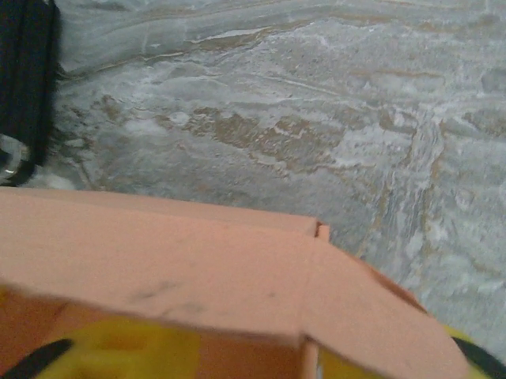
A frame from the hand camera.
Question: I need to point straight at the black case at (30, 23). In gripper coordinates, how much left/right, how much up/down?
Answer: left 191 mm; up 89 mm

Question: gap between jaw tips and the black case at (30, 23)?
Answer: 311 mm

